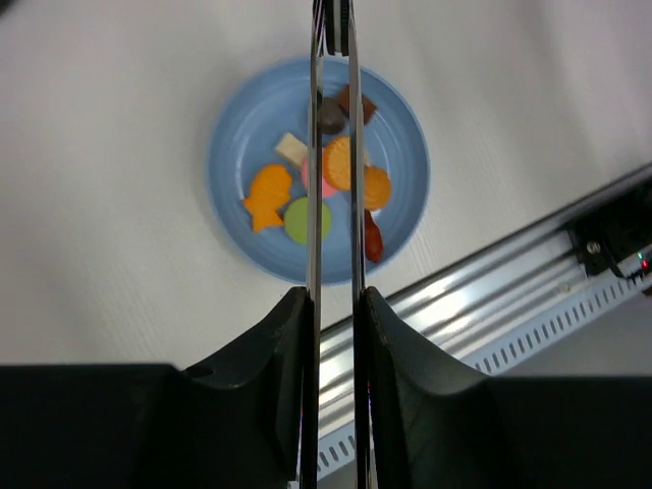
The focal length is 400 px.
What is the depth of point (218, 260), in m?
0.36
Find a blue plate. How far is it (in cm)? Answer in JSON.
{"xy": [268, 109], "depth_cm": 35.2}
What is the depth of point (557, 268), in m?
0.44
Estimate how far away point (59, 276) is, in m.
0.34
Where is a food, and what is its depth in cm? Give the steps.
Pixel: (272, 182)
Opposite edges: (258, 232), (276, 163)
Apparent size = √((276 − 258)² + (232 − 163)²) = 71 px
Actual size ≈ 6.3 cm
Depth = focal length × actual size / apparent size = 400 × 6.3 / 71 = 35.5 cm
